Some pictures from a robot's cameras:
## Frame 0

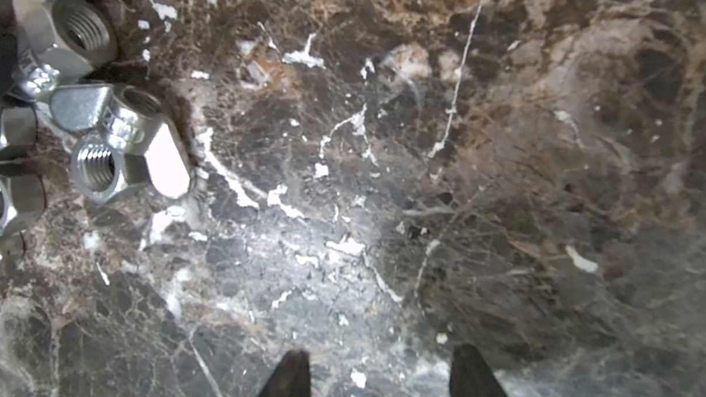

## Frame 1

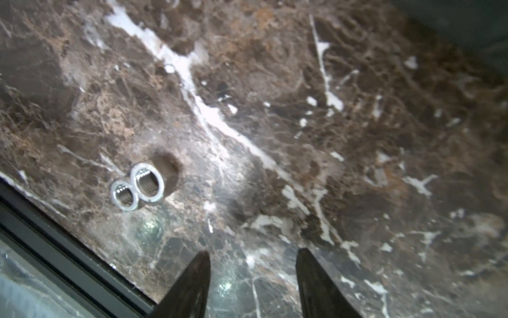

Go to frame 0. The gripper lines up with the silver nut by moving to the left.
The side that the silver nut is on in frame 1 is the left.
